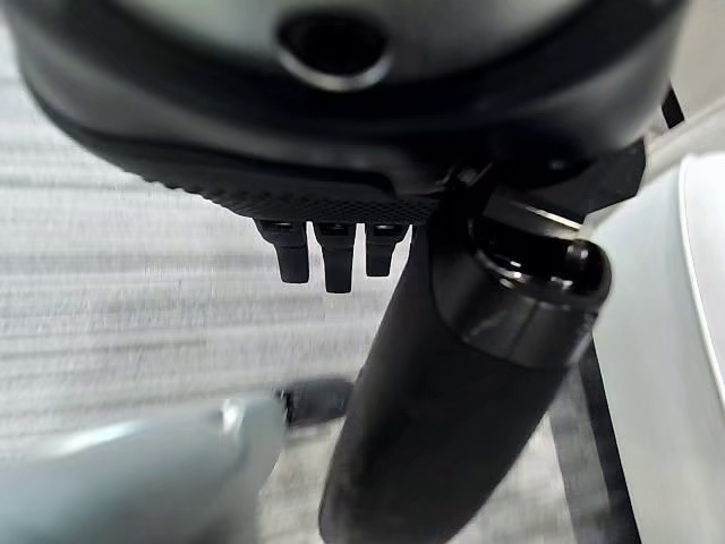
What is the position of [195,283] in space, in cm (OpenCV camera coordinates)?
(-26.8, -0.3, 50.9)

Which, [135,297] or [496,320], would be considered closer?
[496,320]

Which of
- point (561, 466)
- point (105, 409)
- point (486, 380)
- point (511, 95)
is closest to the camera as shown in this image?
point (511, 95)

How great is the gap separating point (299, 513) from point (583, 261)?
513mm

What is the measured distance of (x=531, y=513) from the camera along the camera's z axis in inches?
21.53

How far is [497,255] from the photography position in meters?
0.070

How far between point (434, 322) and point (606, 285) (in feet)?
0.114

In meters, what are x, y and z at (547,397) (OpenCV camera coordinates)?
(0.039, 0.025, 0.079)

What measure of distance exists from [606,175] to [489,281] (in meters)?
0.030

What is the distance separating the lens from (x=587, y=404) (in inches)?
23.69

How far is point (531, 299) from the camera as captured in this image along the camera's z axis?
0.217 feet

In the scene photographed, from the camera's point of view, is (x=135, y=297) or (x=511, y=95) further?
(x=135, y=297)

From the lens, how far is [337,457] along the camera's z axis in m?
0.124

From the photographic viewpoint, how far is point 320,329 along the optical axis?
0.531m

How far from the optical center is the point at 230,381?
484 mm

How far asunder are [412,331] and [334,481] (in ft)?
0.254

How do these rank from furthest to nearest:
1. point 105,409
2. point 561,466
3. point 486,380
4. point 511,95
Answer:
point 561,466
point 105,409
point 486,380
point 511,95

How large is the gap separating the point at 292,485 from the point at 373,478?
16.62 inches

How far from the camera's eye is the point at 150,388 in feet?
1.515

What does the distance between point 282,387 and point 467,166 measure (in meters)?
0.489

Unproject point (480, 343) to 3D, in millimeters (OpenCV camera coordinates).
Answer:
(22, 12, 73)

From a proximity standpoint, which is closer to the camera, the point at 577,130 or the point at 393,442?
the point at 577,130

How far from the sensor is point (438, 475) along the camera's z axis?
94 mm
